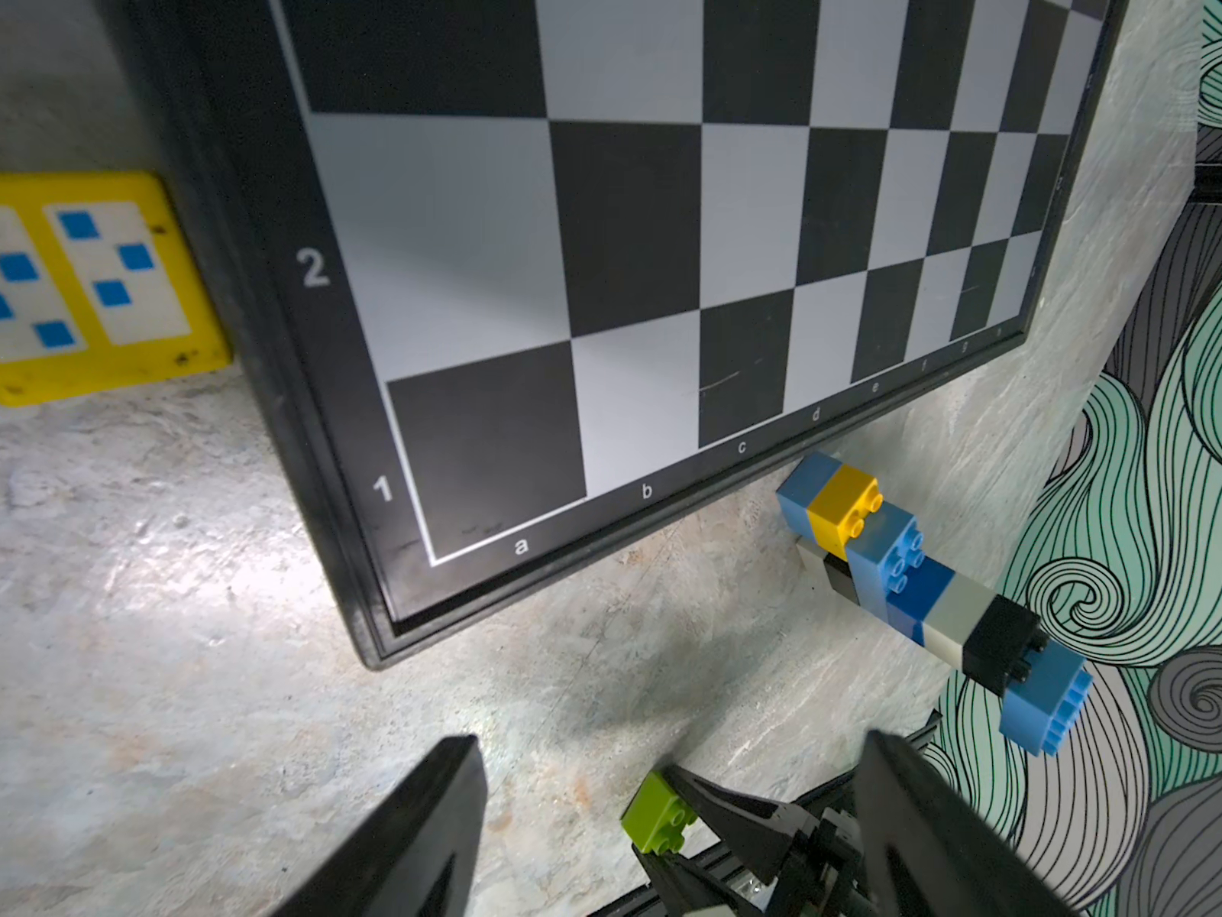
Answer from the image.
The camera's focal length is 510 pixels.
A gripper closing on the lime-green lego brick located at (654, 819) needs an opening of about 3.4 cm.
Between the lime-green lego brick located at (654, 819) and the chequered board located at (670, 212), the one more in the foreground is the chequered board.
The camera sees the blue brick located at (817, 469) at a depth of 26.4 cm.
